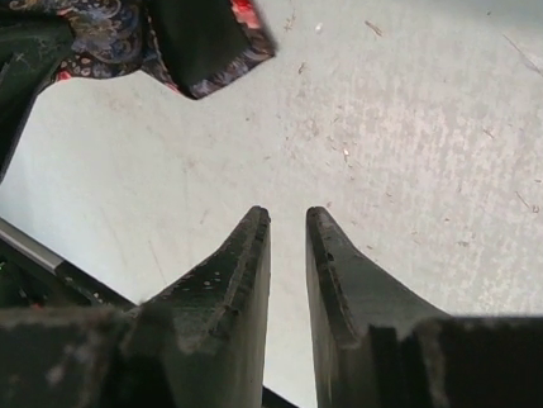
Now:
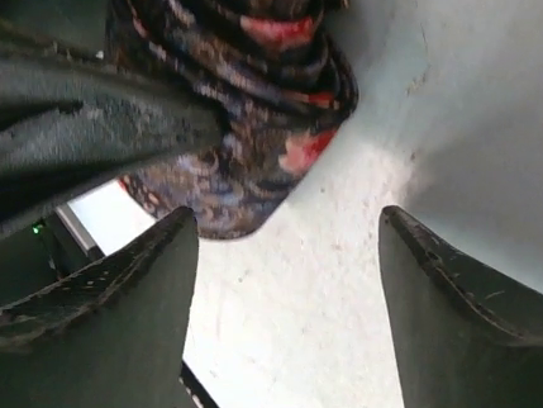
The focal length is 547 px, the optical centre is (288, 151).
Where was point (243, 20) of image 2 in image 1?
moved
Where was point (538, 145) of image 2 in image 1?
[365, 36]
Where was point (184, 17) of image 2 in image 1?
moved
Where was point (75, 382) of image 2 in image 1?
on the gripper
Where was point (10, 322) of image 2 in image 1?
on the gripper
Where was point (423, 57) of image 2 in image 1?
[289, 4]
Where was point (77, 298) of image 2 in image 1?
on the gripper
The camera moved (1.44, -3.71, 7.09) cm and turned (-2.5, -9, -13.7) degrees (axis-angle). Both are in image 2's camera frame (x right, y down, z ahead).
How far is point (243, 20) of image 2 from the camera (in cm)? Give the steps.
Match in image 1: it moved, so can't triangulate
Depth by eye ≈ 12.4 cm
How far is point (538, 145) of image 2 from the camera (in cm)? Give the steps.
Match in image 1: (365, 36)
Lens distortion: small
Without the rotation = (365, 36) rotated by (2.5, 9, 13.7) degrees = (485, 39)
Disparity in y = 39 - 145 = -106 px
Pixels from centre = 39 - 151 = -112 px
Depth = (focal length · move down - pixels from centre · move ahead) / disparity = (547 · (-3.71) - (-112) · 7.09) / (-106) = (-2029.37 - (-794.08)) / (-106) = -1235.29 / (-106) = 11.7 cm
